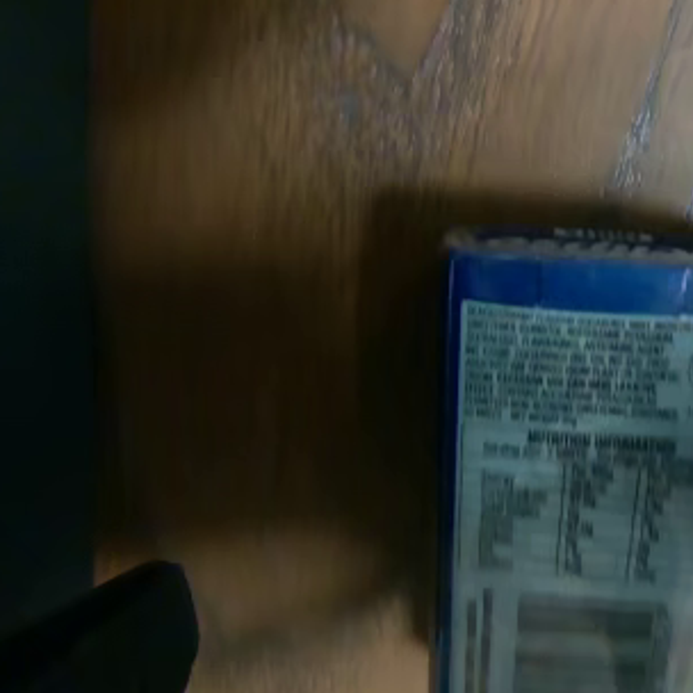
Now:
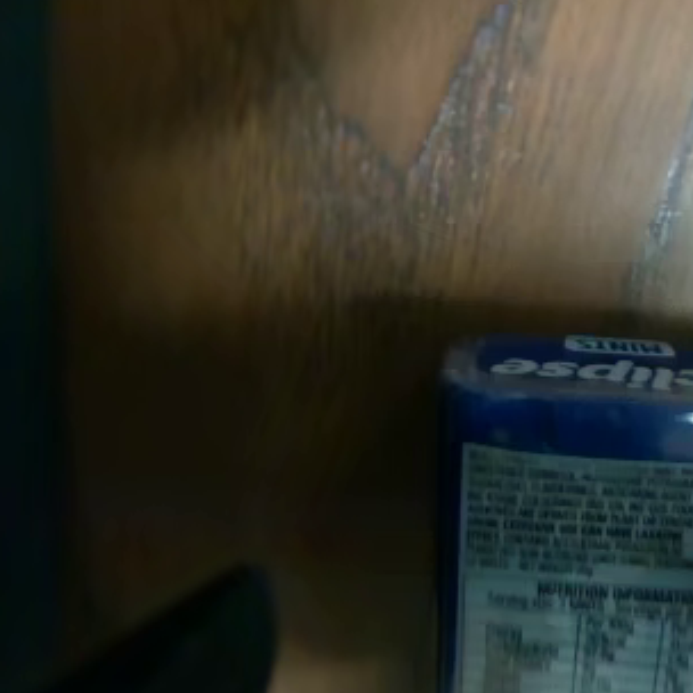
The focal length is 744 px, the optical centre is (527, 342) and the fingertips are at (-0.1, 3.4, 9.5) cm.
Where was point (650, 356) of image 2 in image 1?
[630, 239]
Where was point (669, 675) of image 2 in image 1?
[645, 520]
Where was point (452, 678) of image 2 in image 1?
[452, 523]
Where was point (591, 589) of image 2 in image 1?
[575, 437]
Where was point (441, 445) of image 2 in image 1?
[443, 305]
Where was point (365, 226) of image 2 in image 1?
[374, 126]
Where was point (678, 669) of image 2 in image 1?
[653, 514]
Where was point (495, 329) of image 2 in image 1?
[492, 221]
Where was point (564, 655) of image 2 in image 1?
[551, 501]
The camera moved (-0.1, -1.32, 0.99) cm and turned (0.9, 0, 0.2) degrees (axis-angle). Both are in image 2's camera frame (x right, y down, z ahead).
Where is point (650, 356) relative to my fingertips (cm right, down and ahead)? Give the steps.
Match in image 1: (630, 239)
Lens distortion: small
Corrected for the turn = (630, 239) rotated by (-0.9, 0, -0.2) degrees = (629, 251)
Shift in y = 251 - 356 = -105 px
Pixels from centre = 251 - 342 = -91 px
Depth = (focal length · move down - pixels from centre · move ahead) / shift = (744 · (-1.32) - (-91) · 0.99) / (-105) = (-982.08 - (-90.09)) / (-105) = -891.99 / (-105) = 8.5 cm
Right of the camera = (x - centre x) · depth / focal length = (650 - 527) · 8.5 / 744 = 1.4 cm
Down from the camera = (y - centre y) · depth / focal length = (356 - 342) · 8.5 / 744 = 0.2 cm
From the fingertips = (right, down, depth) - fingertips = (1.4, 0.2, 8.5) - (-0.1, 3.4, 9.5) = (1.5, -3.2, -1.0) cm
Between the fingers? no
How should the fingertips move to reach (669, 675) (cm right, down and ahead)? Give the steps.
Match in image 1: (645, 520)
Lens distortion: small
Corrected for the turn = (645, 520) rotated by (-0.9, 0, -0.2) degrees = (646, 532)
Shift in y = 532 - 675 = -143 px
Pixels from centre = 532 - 342 = 190 px
Depth = (focal length · move down - pixels from centre · move ahead) / shift = (744 · (-1.32) - 190 · 0.99) / (-143) = (-982.08 - 188.1) / (-143) = -1170.18 / (-143) = 8.2 cm
Right of the camera = (x - centre x) · depth / focal length = (669 - 527) · 8.2 / 744 = 1.6 cm
Down from the camera = (y - centre y) · depth / focal length = (675 - 342) · 8.2 / 744 = 3.7 cm
From the fingertips = (right, down, depth) - fingertips = (1.6, 3.7, 8.2) - (-0.1, 3.4, 9.5) = (1.7, 0.3, -1.3) cm
Between the fingers? yes
